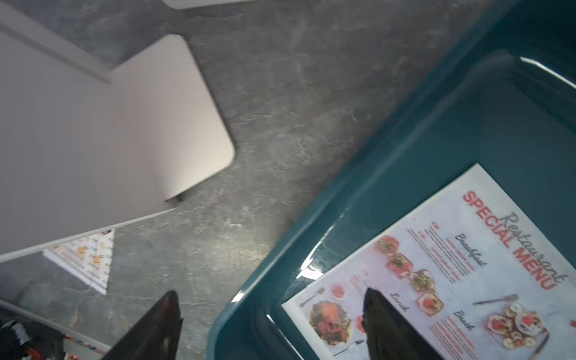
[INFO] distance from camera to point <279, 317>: 258 mm
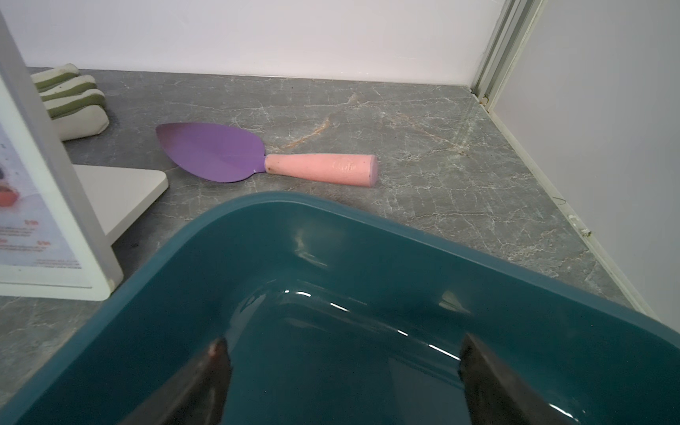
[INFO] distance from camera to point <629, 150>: 257 mm
